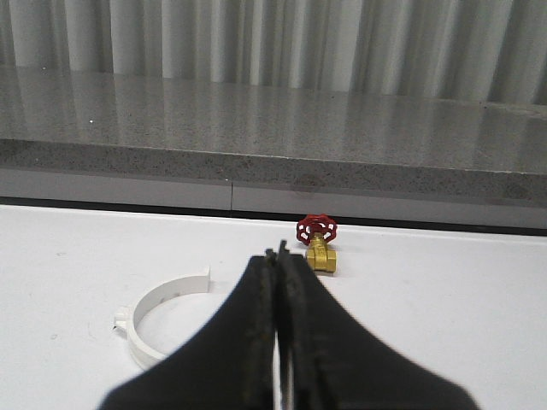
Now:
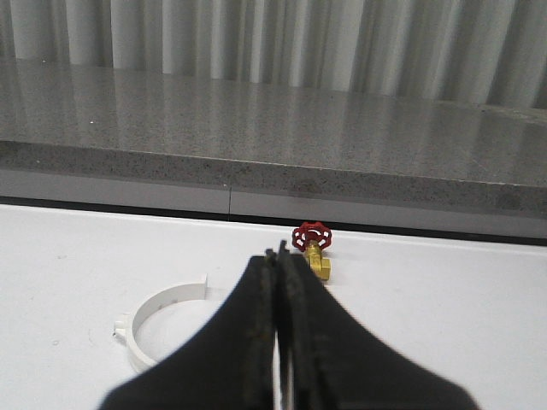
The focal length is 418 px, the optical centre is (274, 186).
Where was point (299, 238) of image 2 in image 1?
[303, 231]
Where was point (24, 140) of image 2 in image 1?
[22, 138]
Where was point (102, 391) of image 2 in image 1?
[102, 388]
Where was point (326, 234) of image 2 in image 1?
[330, 226]
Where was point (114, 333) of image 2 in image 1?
[115, 326]
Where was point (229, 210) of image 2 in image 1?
[231, 206]
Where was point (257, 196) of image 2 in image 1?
[260, 190]
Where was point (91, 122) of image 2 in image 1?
[91, 121]
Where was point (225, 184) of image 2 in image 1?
[226, 179]
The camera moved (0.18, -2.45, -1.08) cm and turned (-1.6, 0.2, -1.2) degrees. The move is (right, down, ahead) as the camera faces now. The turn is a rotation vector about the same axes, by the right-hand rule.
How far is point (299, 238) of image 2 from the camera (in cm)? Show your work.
Match in image 1: (303, 231)
Lens distortion: small
Without the rotation = (303, 231) rotated by (1.6, -0.2, 1.2) degrees = (301, 220)
Shift in y = 220 - 238 = -18 px
Pixels from centre = 220 - 186 = 34 px
Depth = (focal length * move down - pixels from centre * move ahead) / shift = (418 * (-2.45) - 34 * (-1.08)) / (-18) = (-1024.1 - (-36.72)) / (-18) = -987.38 / (-18) = 54.9 cm
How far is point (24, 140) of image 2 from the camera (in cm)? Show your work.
Match in image 1: (22, 138)
Lens distortion: small
Without the rotation = (22, 138) rotated by (1.6, -0.2, 1.2) degrees = (20, 121)
Shift in y = 121 - 140 = -19 px
Pixels from centre = 121 - 186 = -65 px
Depth = (focal length * move down - pixels from centre * move ahead) / shift = (418 * (-2.45) - (-65) * (-1.08)) / (-19) = (-1024.1 - 70.2) / (-19) = -1094.3 / (-19) = 57.6 cm
